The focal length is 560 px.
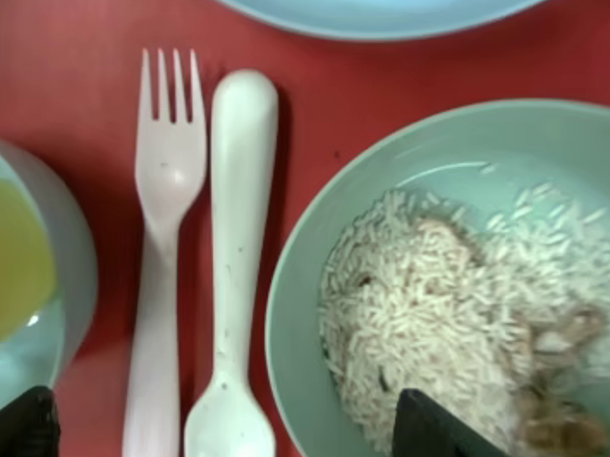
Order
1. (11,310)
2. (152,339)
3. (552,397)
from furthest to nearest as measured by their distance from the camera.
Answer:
(152,339)
(552,397)
(11,310)

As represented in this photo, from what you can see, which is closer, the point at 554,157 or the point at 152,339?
the point at 554,157

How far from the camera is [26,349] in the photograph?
0.673ft

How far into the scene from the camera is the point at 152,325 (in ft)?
0.628

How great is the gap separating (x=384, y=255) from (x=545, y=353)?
54mm

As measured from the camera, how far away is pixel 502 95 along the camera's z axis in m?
0.177

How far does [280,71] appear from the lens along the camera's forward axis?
18.1 cm

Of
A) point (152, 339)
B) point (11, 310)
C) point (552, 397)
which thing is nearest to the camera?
point (11, 310)

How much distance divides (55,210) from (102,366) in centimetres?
7.2

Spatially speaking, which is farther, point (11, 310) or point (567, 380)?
point (567, 380)

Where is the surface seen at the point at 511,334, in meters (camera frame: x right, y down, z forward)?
(0.060, 0.031, 0.175)

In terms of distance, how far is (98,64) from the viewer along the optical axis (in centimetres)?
18.7

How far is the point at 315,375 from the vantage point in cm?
17.8

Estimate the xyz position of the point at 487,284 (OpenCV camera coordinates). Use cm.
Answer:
(5.3, 1.6, 17.6)

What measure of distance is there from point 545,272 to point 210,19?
131 mm

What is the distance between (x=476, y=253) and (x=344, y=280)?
1.60 inches

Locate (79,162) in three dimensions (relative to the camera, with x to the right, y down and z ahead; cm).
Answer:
(-8.2, -2.4, 19.3)

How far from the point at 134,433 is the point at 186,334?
42mm

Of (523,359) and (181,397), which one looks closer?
(523,359)

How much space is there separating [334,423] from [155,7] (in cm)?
14.7

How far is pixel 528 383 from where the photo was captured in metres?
0.172

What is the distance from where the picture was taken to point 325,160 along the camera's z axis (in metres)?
0.185

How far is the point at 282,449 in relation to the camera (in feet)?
0.666
